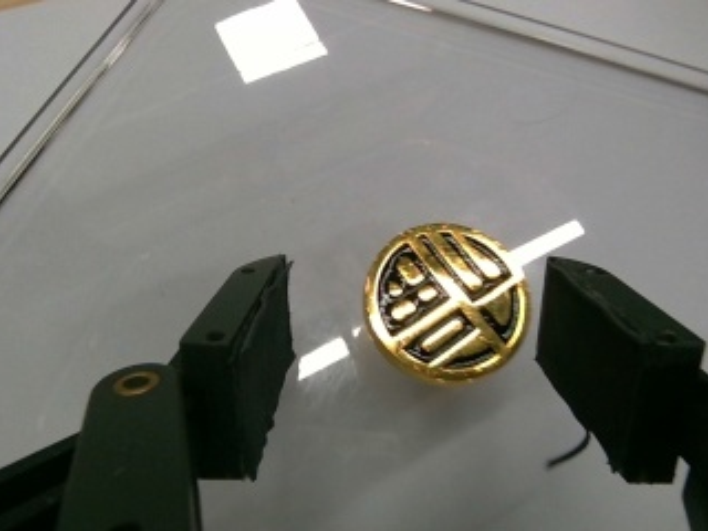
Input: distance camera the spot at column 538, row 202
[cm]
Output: 14.7 centimeters
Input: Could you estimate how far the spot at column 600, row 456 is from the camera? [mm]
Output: 117 millimeters
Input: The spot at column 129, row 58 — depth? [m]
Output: 0.164 meters
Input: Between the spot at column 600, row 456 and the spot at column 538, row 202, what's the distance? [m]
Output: 0.074 meters
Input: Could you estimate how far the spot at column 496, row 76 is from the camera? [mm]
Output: 167 millimeters
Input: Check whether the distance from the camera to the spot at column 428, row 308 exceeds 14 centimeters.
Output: no
